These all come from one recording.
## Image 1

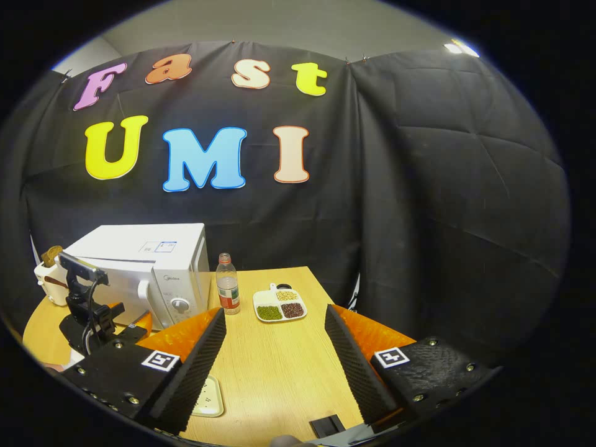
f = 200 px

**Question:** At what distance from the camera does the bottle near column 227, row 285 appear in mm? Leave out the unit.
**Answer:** 467

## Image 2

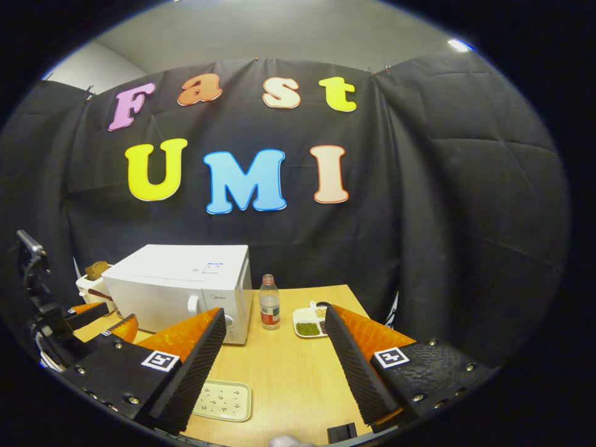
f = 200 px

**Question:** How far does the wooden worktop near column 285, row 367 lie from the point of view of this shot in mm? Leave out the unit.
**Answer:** 381

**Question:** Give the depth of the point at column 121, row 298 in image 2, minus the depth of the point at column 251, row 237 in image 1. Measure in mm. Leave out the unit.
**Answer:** -484

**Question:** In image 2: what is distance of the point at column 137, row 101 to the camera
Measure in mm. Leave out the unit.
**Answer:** 579

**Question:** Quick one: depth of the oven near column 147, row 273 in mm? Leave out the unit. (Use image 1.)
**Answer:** 303

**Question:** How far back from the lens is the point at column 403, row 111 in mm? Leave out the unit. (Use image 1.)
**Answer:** 618

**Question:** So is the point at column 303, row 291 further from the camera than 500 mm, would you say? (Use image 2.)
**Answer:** yes

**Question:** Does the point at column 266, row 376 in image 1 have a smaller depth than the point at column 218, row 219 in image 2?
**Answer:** yes

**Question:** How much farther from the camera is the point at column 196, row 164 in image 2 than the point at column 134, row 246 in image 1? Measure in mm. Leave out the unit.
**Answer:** 360

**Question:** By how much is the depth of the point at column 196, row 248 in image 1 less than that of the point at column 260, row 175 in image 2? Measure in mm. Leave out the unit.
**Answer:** 371

